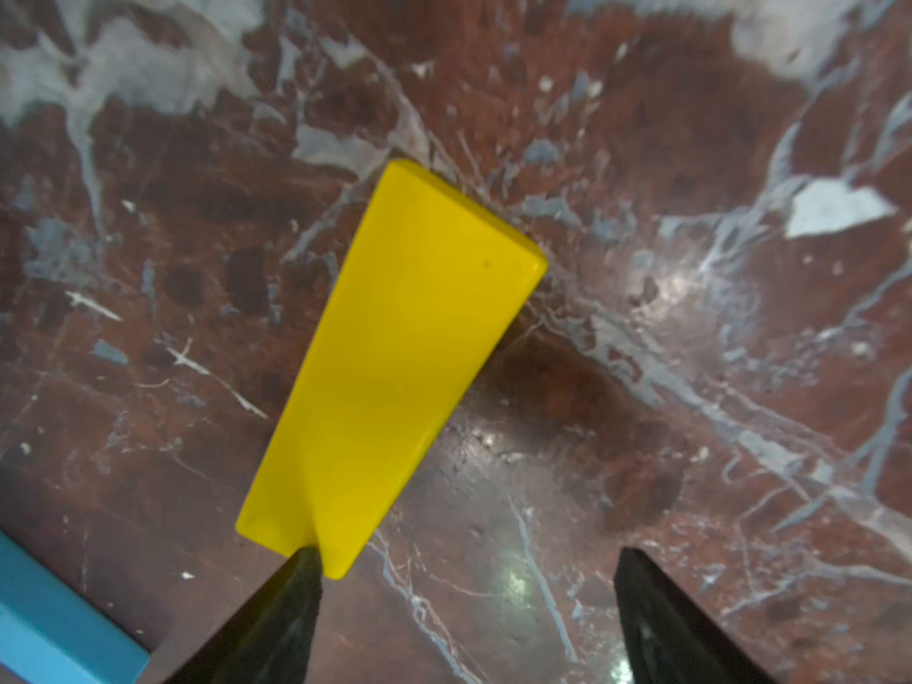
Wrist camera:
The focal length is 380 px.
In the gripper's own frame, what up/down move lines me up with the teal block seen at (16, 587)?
35 millimeters down

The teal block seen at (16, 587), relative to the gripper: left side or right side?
Left

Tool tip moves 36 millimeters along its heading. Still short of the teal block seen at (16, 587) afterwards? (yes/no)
No

